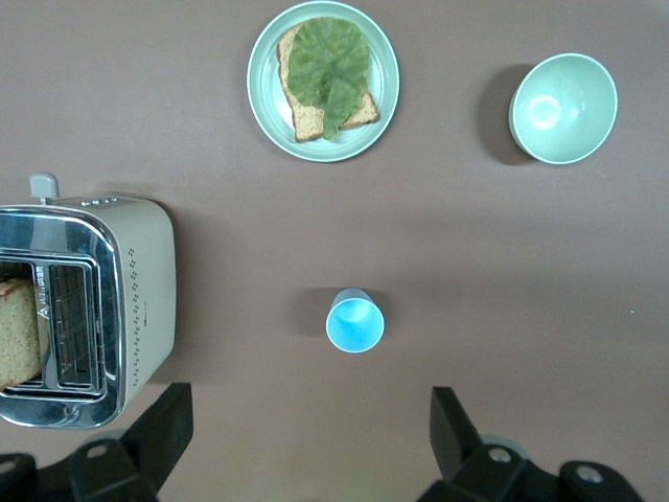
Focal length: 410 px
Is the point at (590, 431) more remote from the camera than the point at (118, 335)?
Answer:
Yes.
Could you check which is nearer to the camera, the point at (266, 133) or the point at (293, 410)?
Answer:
The point at (266, 133).
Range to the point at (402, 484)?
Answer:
~68.8 cm.
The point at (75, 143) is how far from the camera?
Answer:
~56.0 cm.
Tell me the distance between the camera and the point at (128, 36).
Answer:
~53.3 cm.
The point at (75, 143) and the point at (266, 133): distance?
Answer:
~26.6 cm.
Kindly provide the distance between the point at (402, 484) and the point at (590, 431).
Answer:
~32.8 cm.
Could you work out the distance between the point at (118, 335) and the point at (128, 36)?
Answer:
~39.2 cm.
